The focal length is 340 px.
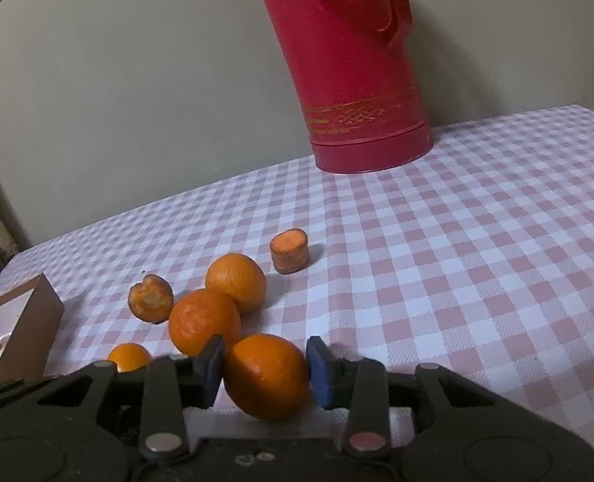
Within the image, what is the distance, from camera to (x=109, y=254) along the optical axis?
38.9cm

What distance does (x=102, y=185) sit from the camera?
0.56 meters

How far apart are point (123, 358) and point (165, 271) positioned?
0.512 feet

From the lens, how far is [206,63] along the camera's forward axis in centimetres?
44.9

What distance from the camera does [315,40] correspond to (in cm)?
31.3

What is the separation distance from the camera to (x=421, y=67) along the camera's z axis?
43.3 centimetres

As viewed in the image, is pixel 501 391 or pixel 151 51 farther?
pixel 151 51

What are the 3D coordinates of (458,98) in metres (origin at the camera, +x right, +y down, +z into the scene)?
(0.245, -0.215, 0.448)

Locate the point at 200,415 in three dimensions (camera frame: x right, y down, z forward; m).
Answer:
(-0.048, 0.089, 0.155)

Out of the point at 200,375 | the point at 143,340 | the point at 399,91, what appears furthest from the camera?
the point at 399,91

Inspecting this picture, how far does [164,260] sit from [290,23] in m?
0.28

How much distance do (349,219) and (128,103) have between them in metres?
0.42

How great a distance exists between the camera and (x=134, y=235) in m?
0.42

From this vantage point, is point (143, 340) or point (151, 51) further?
point (151, 51)

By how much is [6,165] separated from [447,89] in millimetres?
849

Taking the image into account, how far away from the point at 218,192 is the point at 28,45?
49.0 centimetres

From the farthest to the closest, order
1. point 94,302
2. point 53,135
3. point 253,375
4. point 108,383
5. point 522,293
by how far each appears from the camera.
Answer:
point 53,135
point 94,302
point 522,293
point 253,375
point 108,383

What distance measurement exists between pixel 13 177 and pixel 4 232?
0.14 metres

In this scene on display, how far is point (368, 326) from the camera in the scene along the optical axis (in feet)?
0.59

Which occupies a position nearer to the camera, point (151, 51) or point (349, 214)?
point (349, 214)

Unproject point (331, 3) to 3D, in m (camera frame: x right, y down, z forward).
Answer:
(0.039, -0.233, 0.280)

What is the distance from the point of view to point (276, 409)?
117 millimetres

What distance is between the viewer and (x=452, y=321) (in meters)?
0.17
